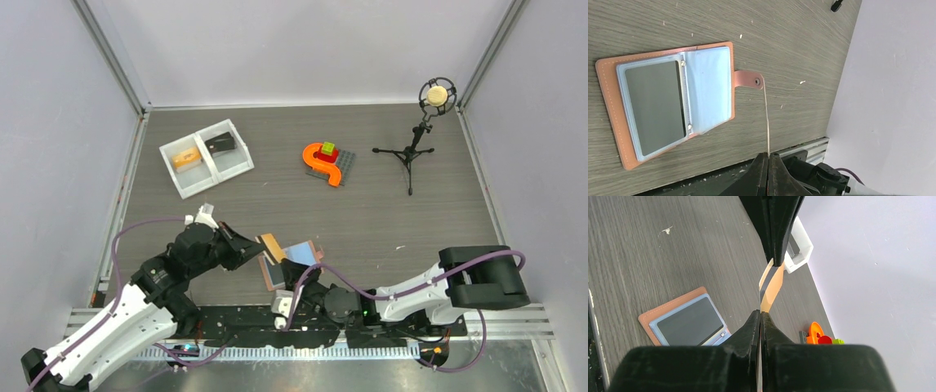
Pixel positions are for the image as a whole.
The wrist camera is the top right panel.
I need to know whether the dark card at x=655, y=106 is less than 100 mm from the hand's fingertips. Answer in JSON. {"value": false}
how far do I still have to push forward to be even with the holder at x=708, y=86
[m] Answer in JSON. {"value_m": 0.139}
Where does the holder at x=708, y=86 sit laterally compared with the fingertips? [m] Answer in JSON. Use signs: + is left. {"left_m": 0.069}
